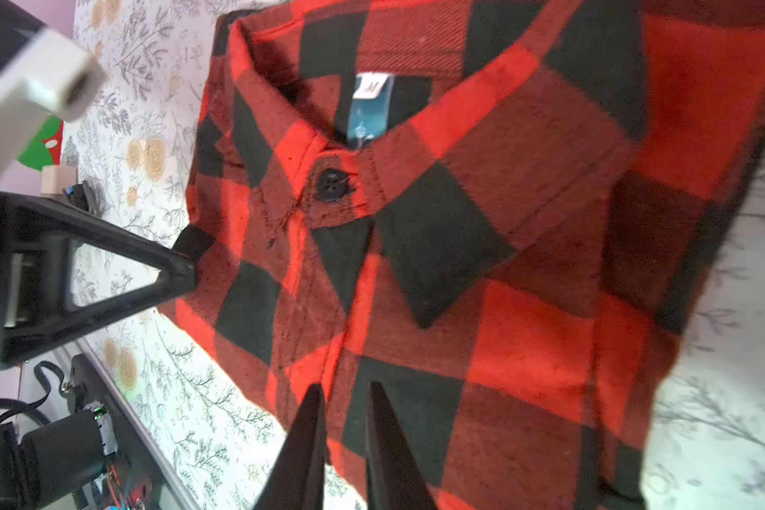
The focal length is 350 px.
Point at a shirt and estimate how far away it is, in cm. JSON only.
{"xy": [479, 263], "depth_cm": 9.9}
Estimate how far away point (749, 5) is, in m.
0.083
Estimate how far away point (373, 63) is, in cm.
12.8
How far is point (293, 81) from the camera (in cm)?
15.6
